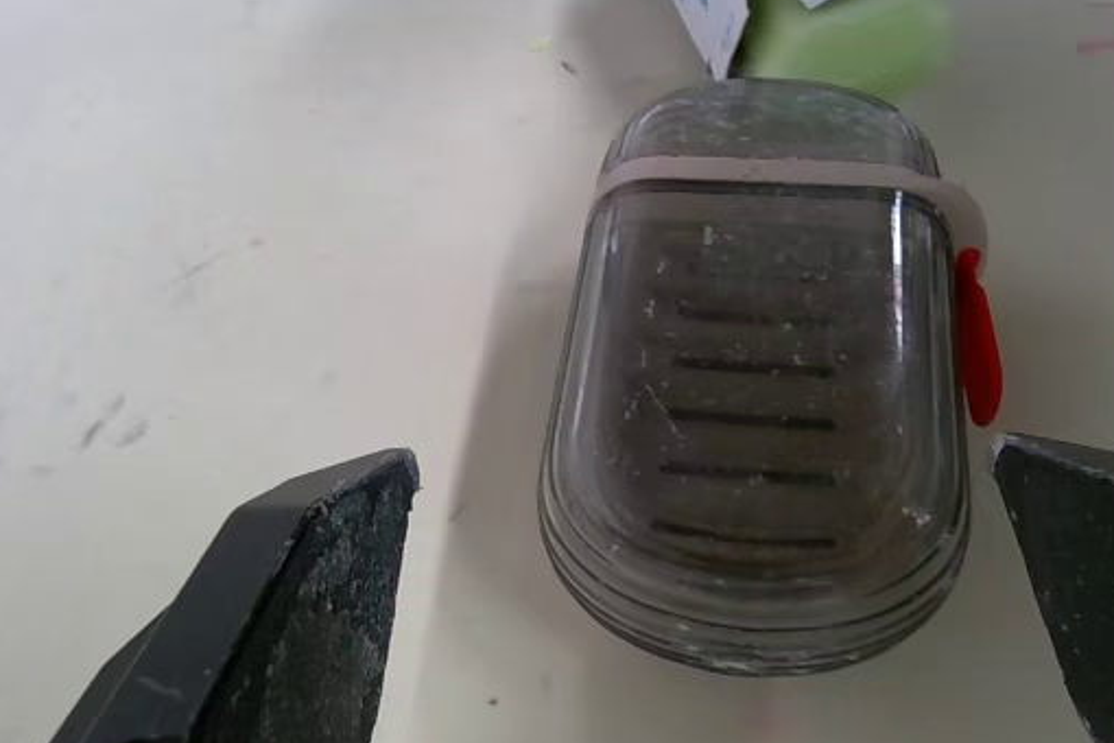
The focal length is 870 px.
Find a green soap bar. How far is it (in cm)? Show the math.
Pixel: (877, 40)
Opposite edges: (749, 19), (951, 42)
Apparent span = √((951 − 749)² + (42 − 19)²) = 203 px
True span ≈ 5.2 cm
Distance = focal length × true span / apparent span = 870 × 5.2 / 203 = 22.3 cm
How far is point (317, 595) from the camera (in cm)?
7.3
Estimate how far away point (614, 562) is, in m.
0.116
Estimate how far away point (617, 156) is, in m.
0.159
